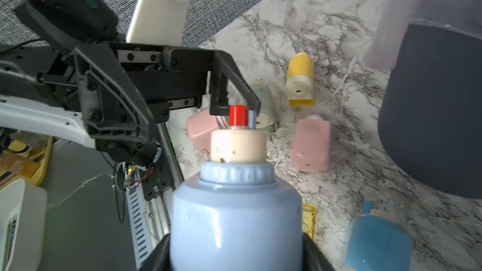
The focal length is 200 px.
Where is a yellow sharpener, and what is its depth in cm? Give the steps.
Location: (301, 66)
Opposite edges: (286, 79), (313, 78)
Apparent span = sqrt((313 - 286)^2 + (79 - 78)^2) = 27 px
Real span: about 4.5 cm
Depth = focal length * real span / apparent span = 200 * 4.5 / 27 = 33.3 cm
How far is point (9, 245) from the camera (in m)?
0.516
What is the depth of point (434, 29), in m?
0.145
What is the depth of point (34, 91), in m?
0.258
